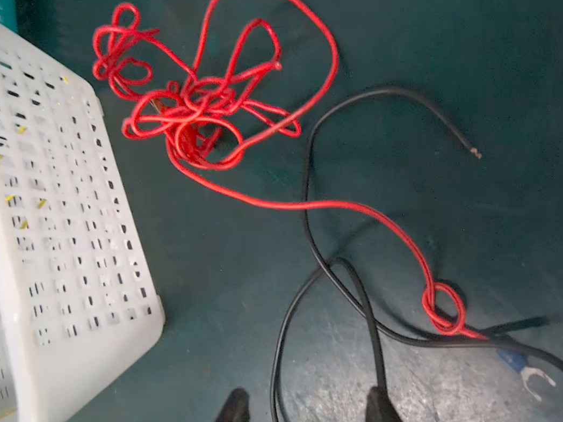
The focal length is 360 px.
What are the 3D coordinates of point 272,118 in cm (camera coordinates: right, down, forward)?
(-0.4, -5.1, 21.1)

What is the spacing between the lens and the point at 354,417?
7.43 inches

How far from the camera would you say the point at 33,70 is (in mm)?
228

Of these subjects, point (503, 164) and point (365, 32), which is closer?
point (503, 164)

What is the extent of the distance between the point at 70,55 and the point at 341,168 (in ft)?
0.847

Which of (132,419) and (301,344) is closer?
(301,344)

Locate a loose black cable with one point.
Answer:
(381, 91)

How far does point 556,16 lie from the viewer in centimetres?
13.9

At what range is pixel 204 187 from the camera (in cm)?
23.9

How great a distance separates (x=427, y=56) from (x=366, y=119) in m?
0.039

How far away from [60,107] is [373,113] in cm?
19.7

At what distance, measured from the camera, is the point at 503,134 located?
0.493 feet

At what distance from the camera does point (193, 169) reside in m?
0.243

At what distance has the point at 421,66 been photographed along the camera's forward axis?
0.549 ft

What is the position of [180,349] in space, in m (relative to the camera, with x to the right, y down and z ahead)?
(-0.067, 0.088, 0.252)

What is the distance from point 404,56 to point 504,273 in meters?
0.105

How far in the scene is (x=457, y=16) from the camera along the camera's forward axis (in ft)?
0.520
